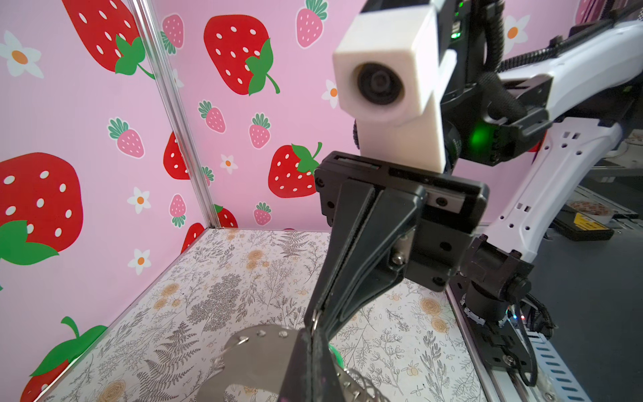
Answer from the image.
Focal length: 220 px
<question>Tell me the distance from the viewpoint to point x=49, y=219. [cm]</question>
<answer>The depth is 41.9 centimetres.</answer>
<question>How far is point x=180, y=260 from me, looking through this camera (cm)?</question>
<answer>It's 66.2 centimetres away.</answer>
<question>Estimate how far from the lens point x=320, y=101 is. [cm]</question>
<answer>Somewhere near 59.1 centimetres.</answer>
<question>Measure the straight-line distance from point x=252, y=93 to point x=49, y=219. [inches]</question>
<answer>Looks like 19.5 inches.</answer>
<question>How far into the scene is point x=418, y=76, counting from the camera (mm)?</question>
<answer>80 millimetres from the camera.</answer>
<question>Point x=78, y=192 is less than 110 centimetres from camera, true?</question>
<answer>Yep.</answer>
